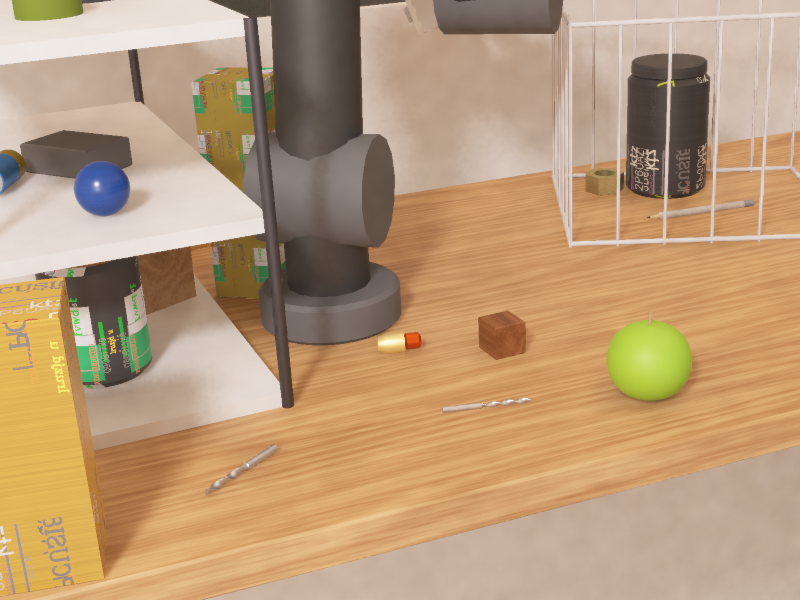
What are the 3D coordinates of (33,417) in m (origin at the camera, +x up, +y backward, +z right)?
(-0.064, -0.650, -0.201)

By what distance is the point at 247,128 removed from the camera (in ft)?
3.415

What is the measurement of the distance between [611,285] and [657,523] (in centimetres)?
87.0

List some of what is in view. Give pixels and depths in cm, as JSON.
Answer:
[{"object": "plug", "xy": [398, 342], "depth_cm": 96.2}, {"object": "ball", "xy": [102, 188], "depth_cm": 83.5}]

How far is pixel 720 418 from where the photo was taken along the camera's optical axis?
0.839 metres

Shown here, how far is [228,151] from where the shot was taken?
105.3 centimetres

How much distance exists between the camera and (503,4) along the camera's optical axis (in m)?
1.031

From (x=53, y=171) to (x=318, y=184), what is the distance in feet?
0.716

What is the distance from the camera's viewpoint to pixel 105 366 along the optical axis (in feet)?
2.957

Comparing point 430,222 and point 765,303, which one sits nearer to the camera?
point 765,303

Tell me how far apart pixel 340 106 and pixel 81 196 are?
229 millimetres

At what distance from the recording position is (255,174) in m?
0.971

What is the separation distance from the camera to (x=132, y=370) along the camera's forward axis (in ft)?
3.003

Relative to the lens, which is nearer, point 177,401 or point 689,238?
point 177,401

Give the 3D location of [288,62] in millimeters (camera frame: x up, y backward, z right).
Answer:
(190, -949, -89)

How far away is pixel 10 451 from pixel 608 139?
43.26 inches

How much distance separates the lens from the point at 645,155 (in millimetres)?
1308

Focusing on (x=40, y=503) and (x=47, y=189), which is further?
(x=47, y=189)
